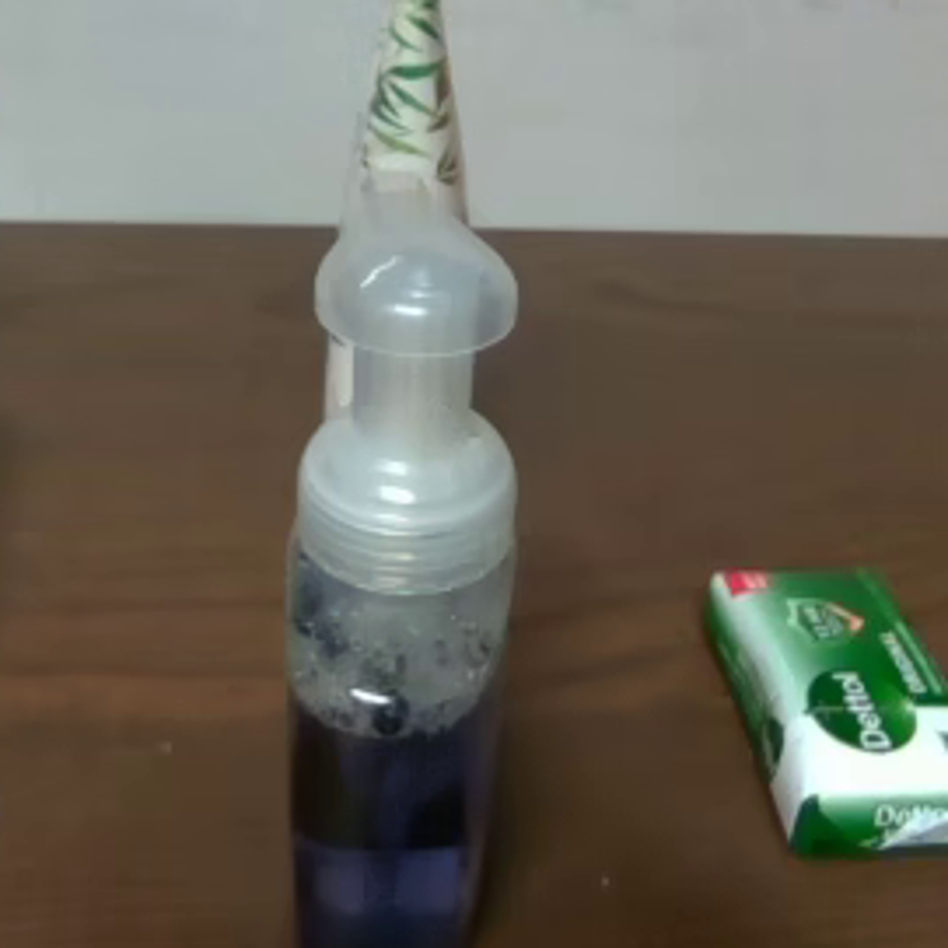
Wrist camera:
Camera distance of the green soap pack? Use a full sentence.
Measured from the camera, the green soap pack is 11.1 in away.
Determine the physical width of the green soap pack. Use a full sentence.
A gripper closing on the green soap pack needs an opening of about 2.2 in.
How far does the green soap pack extend at its longest? Use a full sentence.
The span of the green soap pack along its longest direction is 3.3 in.
